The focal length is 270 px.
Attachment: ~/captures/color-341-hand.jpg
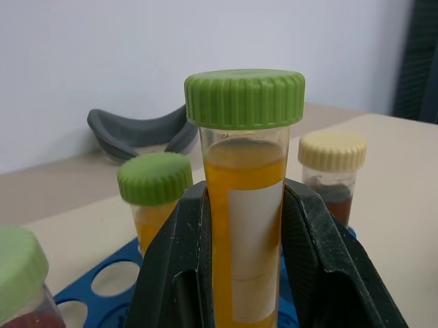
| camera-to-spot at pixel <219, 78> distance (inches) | 2.8 |
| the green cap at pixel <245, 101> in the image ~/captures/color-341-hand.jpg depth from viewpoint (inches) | 2.7 |
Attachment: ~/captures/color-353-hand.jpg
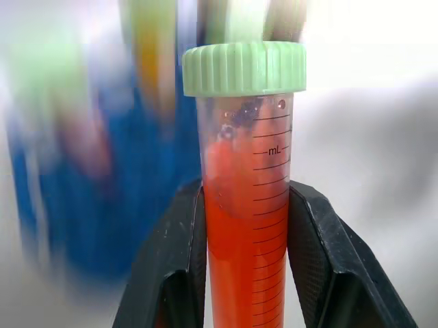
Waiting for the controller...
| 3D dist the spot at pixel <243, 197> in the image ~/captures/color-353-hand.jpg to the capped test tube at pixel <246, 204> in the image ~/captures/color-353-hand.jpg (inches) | 0.1 |
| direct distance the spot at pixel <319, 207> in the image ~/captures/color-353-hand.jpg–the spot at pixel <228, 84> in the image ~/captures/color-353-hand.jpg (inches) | 1.6 |
